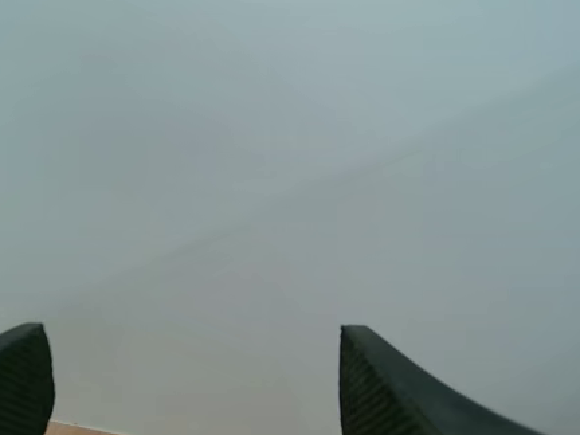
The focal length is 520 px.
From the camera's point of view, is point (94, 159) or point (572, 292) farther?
point (572, 292)

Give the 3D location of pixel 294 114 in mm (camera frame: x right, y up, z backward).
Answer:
(3, 71, -357)

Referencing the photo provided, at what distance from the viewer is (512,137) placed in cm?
35.8

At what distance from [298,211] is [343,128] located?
0.072m

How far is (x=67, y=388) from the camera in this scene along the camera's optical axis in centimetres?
51.2

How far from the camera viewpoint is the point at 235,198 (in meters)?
0.391

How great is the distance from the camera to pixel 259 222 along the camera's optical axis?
400 millimetres

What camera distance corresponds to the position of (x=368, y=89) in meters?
0.346

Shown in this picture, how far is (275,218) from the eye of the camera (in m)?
0.398

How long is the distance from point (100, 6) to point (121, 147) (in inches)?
3.87

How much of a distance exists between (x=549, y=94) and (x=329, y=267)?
0.195 m

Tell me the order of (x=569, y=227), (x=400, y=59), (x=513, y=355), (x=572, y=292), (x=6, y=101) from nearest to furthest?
1. (x=400, y=59)
2. (x=6, y=101)
3. (x=569, y=227)
4. (x=572, y=292)
5. (x=513, y=355)

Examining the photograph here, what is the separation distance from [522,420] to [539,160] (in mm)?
258

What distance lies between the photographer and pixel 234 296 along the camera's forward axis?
437 mm

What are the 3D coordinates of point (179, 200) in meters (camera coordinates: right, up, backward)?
(-0.085, 0.013, -0.394)

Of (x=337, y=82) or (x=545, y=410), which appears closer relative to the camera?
(x=337, y=82)

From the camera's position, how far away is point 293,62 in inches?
13.36

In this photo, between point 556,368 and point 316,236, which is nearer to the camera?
point 316,236

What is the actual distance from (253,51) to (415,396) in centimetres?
29.3

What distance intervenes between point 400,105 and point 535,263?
16.5 cm

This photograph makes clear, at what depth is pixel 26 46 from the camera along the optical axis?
0.340 m

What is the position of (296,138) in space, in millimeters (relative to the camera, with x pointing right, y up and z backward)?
(4, 55, -365)

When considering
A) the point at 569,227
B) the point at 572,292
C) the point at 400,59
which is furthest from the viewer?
the point at 572,292
